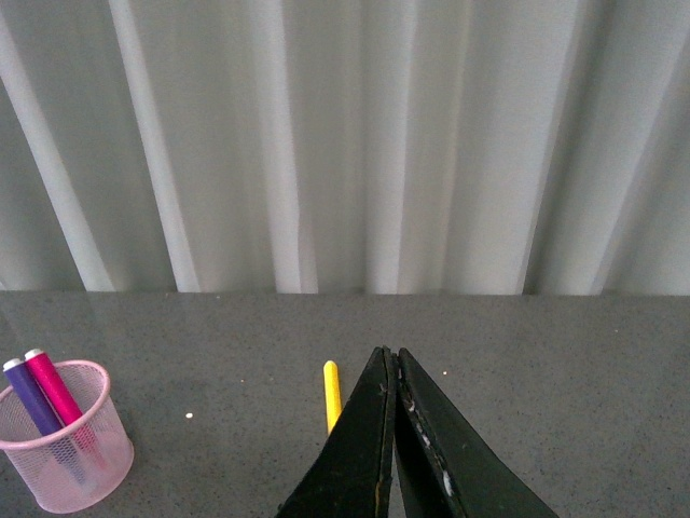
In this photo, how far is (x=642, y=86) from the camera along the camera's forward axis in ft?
1.637

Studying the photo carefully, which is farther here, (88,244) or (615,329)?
(88,244)

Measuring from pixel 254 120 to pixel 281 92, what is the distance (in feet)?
0.231

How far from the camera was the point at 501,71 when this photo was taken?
1.674ft

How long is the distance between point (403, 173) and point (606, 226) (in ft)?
0.968

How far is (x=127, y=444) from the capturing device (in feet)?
1.310

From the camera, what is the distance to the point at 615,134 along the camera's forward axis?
0.536 metres

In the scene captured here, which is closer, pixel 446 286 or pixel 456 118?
pixel 456 118

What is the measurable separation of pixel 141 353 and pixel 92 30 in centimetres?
39.4

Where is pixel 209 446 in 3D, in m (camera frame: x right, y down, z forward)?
(-0.134, 0.179, 0.421)

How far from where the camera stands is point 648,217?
0.610 meters

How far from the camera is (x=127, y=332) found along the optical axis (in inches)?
22.55

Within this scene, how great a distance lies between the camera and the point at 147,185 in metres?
0.627

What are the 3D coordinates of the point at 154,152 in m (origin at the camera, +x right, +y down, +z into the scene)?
(-0.238, -0.139, 0.534)

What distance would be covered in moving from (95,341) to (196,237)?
0.188m

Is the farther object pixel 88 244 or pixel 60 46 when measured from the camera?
pixel 88 244

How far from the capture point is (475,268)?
653 millimetres

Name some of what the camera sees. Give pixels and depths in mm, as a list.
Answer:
- cup (66, 453): 333 mm
